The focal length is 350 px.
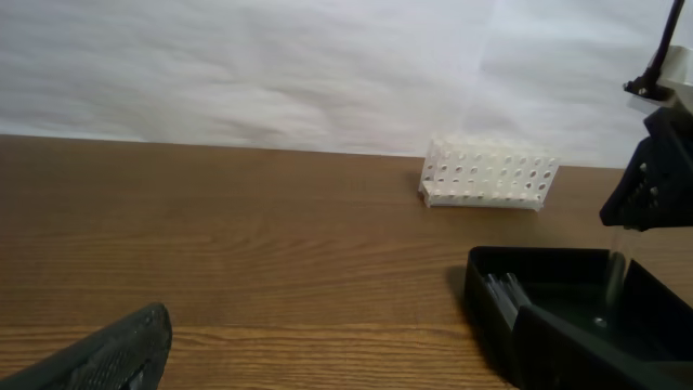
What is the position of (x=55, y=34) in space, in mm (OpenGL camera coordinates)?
(-430, 245, -525)

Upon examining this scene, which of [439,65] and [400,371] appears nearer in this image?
[400,371]

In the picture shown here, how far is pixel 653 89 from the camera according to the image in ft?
0.925

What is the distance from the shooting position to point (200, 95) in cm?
58.2

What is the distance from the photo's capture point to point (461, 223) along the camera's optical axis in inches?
18.68

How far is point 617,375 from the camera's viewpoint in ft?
0.204

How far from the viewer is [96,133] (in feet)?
1.978

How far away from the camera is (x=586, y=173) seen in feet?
2.192

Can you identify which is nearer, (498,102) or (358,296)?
(358,296)

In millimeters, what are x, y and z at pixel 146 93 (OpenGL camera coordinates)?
(-320, 169, -576)

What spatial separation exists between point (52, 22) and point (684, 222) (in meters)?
0.778

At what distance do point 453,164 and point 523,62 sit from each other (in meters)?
0.265

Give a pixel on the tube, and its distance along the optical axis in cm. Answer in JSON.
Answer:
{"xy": [615, 268], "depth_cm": 32.7}

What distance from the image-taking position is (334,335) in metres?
0.299

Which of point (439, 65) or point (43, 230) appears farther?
point (439, 65)

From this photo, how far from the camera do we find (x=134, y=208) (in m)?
0.435

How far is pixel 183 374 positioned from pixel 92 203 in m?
0.291

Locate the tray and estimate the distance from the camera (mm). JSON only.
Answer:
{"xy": [541, 346], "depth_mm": 82}

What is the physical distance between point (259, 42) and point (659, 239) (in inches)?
25.74
